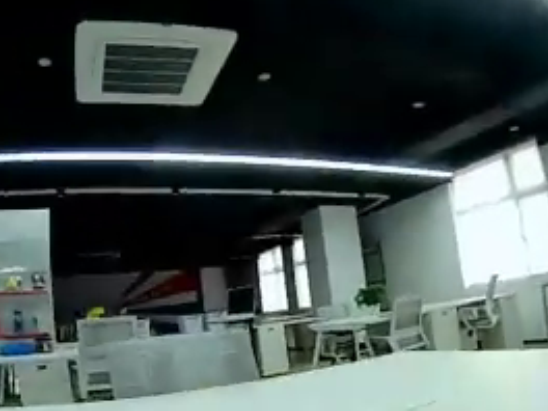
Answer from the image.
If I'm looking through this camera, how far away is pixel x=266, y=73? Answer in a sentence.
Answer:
Pixel x=266, y=73 is at a depth of 125.2 in.
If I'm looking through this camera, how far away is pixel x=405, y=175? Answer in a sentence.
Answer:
Pixel x=405, y=175 is at a depth of 227.1 in.
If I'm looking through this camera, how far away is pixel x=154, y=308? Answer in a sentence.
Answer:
Pixel x=154, y=308 is at a depth of 219.6 in.
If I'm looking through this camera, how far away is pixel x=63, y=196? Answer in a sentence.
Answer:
Pixel x=63, y=196 is at a depth of 201.1 in.
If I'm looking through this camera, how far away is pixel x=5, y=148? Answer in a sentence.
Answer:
Pixel x=5, y=148 is at a depth of 136.9 in.
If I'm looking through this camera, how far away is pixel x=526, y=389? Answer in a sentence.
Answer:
Pixel x=526, y=389 is at a depth of 23.9 in.
